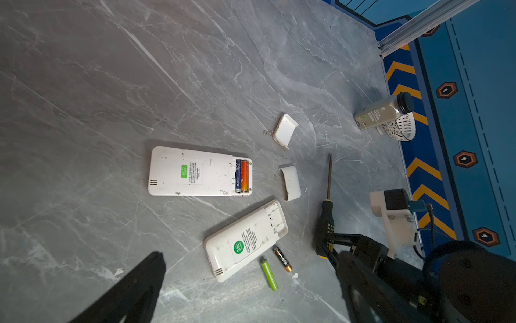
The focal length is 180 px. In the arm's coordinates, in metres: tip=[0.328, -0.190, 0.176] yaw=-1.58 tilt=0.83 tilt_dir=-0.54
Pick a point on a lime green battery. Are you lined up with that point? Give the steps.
Lime green battery: at (269, 274)
Going straight down, the gripper lands at: (188, 228)
Error right in the picture ≈ 0.119 m
Error up in the picture ≈ -0.068 m
Picture right, in the arm's axes = (cos(yaw), sin(yaw)) = (cos(-1.58), sin(-1.58)) = (-0.009, -1.000)
Picture up, in the arm's axes = (-sin(yaw), cos(yaw)) = (1.000, -0.009)
Move = error right × picture right + error up × picture up = 0.119 × (-0.009, -1.000) + (-0.068) × (1.000, -0.009) = (-0.069, -0.118) m
Goal = tip + move = (0.328, -0.190) + (-0.069, -0.118) = (0.259, -0.308) m
Length of the move = √((-0.069)² + (-0.118)²) = 0.137 m
Lined up (within 0.02 m)? 0.137 ≥ 0.02, so no
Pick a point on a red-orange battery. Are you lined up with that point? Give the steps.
Red-orange battery: at (244, 176)
Going straight down, the gripper lands at: (188, 228)
Error right in the picture ≈ 0.074 m
Error up in the picture ≈ 0.065 m
Picture right, in the arm's axes = (cos(yaw), sin(yaw)) = (cos(-1.58), sin(-1.58)) = (-0.009, -1.000)
Picture up, in the arm's axes = (-sin(yaw), cos(yaw)) = (1.000, -0.009)
Move = error right × picture right + error up × picture up = 0.074 × (-0.009, -1.000) + 0.065 × (1.000, -0.009) = (0.064, -0.075) m
Goal = tip + move = (0.328, -0.190) + (0.064, -0.075) = (0.392, -0.265) m
Length of the move = √(0.064² + (-0.075)²) = 0.099 m
Lined up (within 0.02 m)? 0.099 ≥ 0.02, so no
